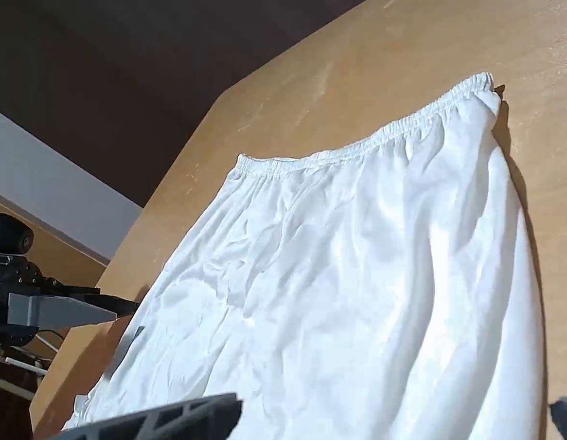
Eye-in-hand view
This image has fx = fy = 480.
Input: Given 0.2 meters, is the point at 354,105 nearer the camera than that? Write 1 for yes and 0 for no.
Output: 0
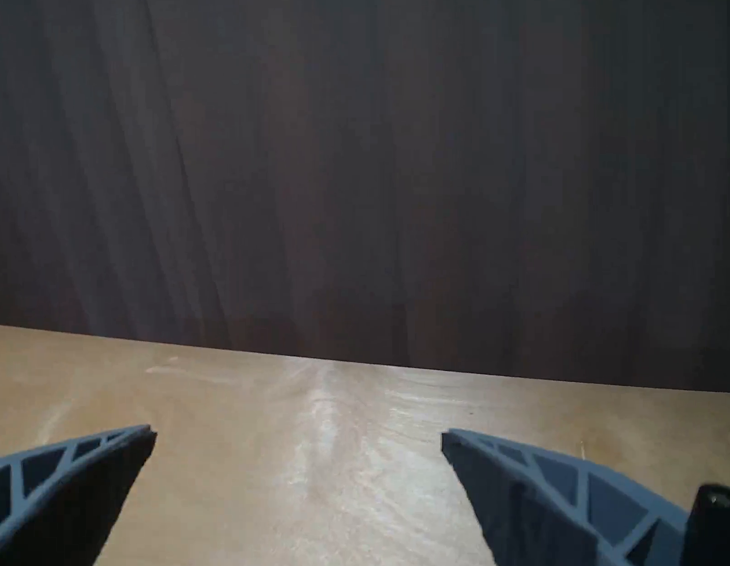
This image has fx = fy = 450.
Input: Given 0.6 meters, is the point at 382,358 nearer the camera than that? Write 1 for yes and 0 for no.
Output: 0
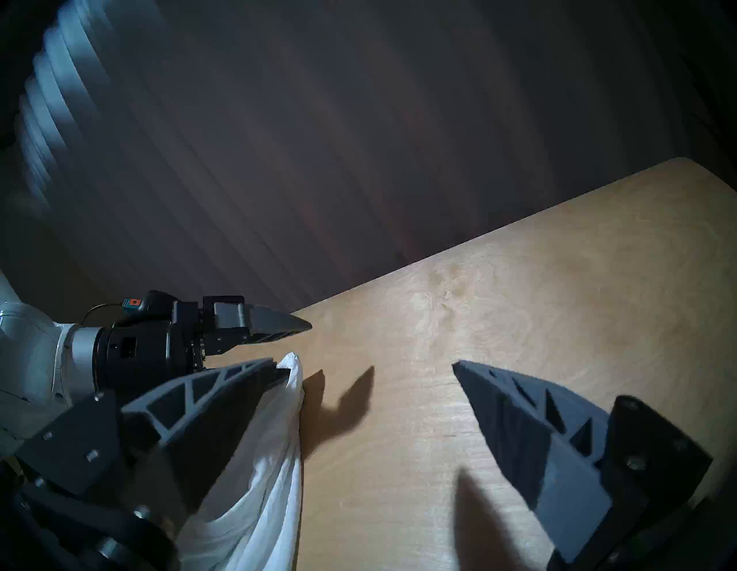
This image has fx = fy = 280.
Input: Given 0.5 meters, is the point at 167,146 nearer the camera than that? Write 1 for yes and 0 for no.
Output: 0
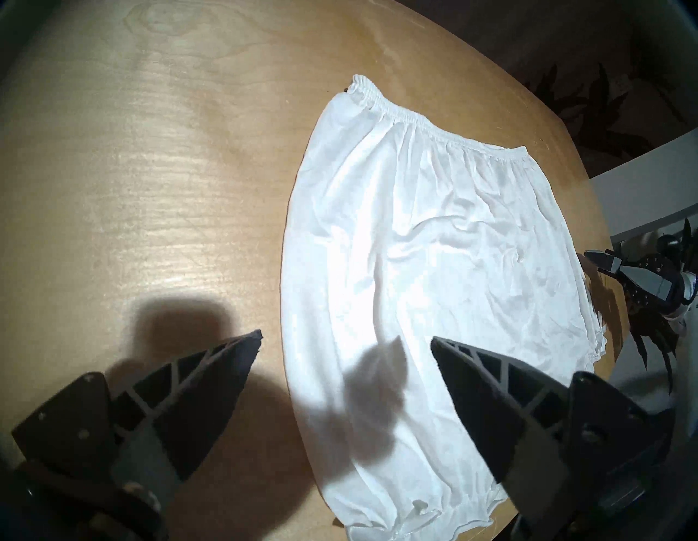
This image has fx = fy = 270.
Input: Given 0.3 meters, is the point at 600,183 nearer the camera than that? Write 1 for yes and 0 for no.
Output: 0
